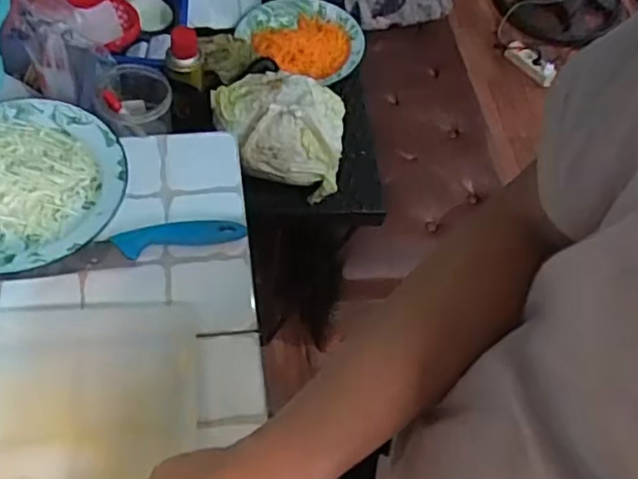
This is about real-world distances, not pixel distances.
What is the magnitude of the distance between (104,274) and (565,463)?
1.497ft

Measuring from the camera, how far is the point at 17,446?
0.496 m

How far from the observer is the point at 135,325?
1.880ft

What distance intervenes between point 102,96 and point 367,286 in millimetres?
660

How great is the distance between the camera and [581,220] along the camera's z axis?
349mm

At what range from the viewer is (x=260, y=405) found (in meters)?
0.552

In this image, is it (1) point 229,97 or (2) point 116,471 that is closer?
(2) point 116,471

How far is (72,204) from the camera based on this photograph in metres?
0.627

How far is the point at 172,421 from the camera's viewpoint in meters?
0.534

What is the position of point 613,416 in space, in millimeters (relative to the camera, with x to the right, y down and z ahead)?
(113, 69, 250)

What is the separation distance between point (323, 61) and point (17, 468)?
0.749 meters

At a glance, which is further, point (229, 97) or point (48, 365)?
point (229, 97)

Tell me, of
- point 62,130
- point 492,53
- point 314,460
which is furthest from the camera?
point 492,53

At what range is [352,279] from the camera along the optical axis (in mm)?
1217

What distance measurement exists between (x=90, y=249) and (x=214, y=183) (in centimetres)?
15.1

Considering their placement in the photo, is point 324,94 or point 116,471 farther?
point 324,94

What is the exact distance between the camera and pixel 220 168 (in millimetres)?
681

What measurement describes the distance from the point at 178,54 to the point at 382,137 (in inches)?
24.87

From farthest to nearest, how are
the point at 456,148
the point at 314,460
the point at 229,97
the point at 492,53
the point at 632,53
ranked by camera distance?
the point at 492,53, the point at 456,148, the point at 229,97, the point at 314,460, the point at 632,53

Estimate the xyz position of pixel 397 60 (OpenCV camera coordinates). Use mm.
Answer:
(178, -417, 1479)

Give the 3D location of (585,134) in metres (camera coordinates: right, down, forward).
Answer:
(0.140, -0.055, 0.345)

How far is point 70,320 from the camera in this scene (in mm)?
564

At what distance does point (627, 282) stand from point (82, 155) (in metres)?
0.558
